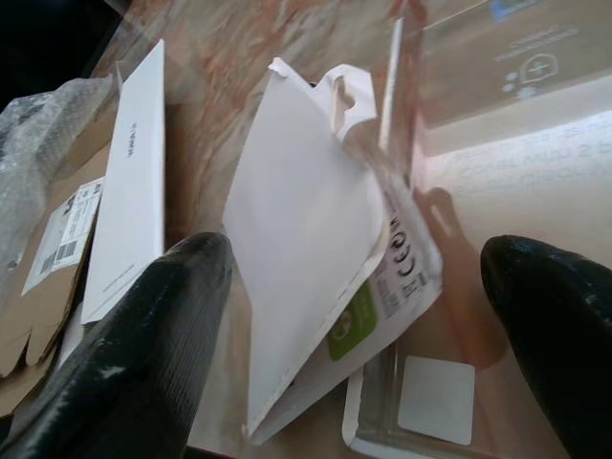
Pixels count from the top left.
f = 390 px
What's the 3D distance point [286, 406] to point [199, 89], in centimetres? About 26.1 centimetres.
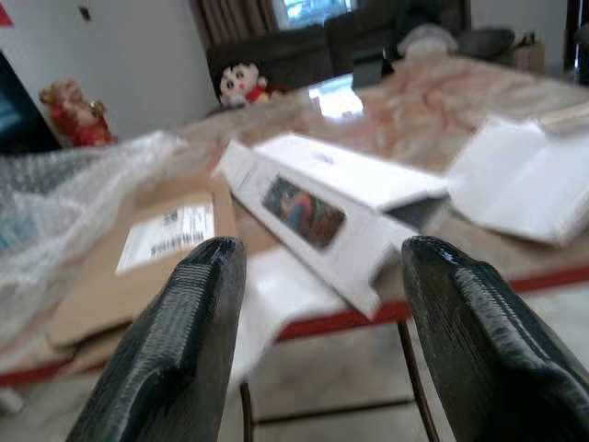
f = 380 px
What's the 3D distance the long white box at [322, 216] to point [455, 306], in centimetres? About 22.0 centimetres.
